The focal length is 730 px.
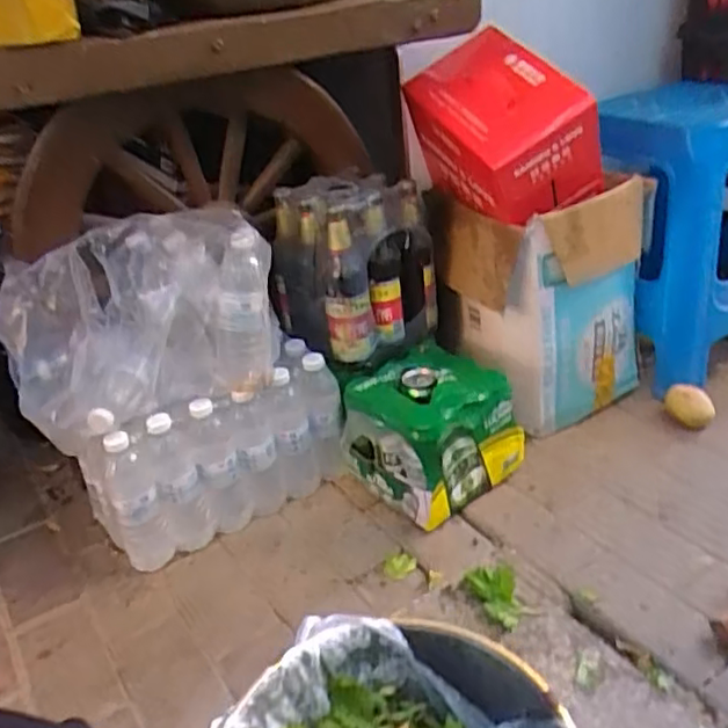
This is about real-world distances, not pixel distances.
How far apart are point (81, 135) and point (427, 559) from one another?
836 mm

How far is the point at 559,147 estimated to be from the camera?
100.4 cm

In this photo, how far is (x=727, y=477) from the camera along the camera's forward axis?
43.84 inches

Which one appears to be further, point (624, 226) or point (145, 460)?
point (624, 226)

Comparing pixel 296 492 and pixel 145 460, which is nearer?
pixel 145 460

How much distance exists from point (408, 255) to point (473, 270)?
114 mm

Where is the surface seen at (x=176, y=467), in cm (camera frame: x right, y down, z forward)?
(-26.1, 14.5, 102.2)

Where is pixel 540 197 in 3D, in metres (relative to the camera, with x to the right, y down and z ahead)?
(0.259, -0.244, 1.073)

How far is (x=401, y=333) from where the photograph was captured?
114.7 cm

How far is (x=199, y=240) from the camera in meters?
0.965

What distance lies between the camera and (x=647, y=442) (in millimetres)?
1191

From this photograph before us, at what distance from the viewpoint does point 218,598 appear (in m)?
1.008

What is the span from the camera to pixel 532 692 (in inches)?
21.01

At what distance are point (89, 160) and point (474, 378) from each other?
0.667m

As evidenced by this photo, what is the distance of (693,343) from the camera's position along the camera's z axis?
1304mm

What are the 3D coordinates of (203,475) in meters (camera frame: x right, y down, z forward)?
(-0.228, 0.159, 1.042)

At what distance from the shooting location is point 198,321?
1.026 meters

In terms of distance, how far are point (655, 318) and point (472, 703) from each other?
37.22 inches

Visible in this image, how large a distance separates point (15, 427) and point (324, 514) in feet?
2.108

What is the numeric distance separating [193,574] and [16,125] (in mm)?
1008

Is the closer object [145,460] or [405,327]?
[145,460]
